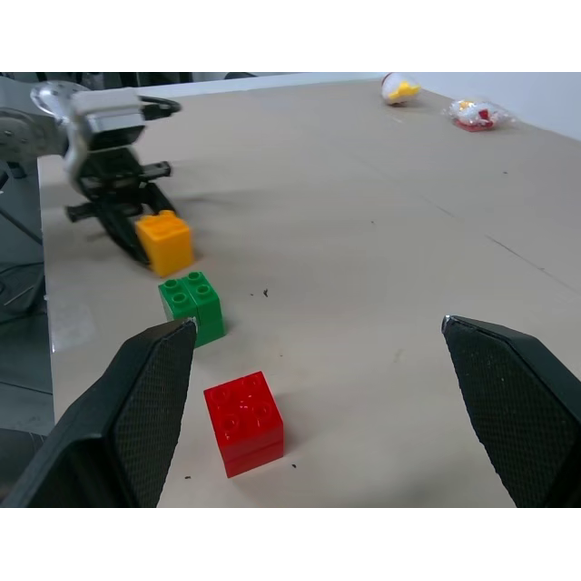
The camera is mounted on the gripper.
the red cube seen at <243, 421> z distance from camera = 161mm
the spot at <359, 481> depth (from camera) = 173mm
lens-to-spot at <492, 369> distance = 78mm
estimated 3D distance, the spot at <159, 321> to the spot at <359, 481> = 164mm
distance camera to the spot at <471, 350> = 86mm
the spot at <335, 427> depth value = 194mm
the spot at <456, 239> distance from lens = 335mm
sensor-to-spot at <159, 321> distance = 254mm
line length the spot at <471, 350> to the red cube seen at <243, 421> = 107mm
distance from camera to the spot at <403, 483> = 171mm
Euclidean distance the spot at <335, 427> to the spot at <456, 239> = 227mm
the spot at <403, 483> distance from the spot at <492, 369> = 120mm
